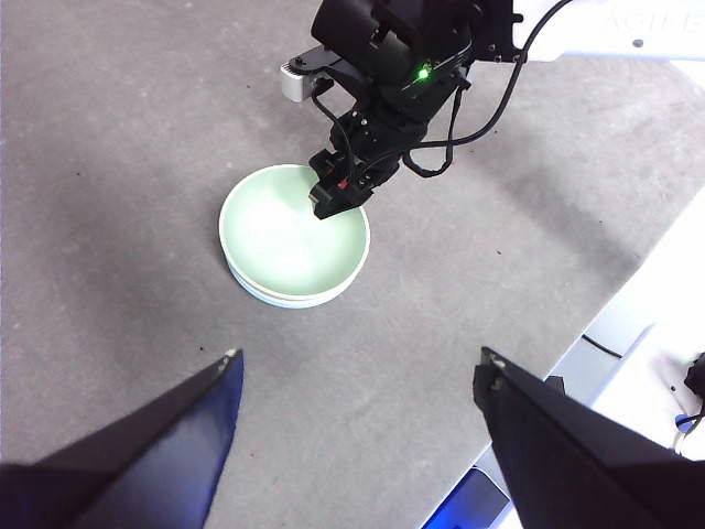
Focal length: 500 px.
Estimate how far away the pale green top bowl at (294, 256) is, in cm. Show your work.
Physical span ≈ 14.7 cm
Opposite edges: (233, 190), (349, 281)
Apparent span = √((349 - 233)² + (281 - 190)²) = 147 px
Distance = focal length × physical span / apparent span = 500 × 14.7 / 147 = 50.0 cm
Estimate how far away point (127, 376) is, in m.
0.46
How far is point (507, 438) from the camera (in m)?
0.11
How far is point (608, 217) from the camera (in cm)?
65.6
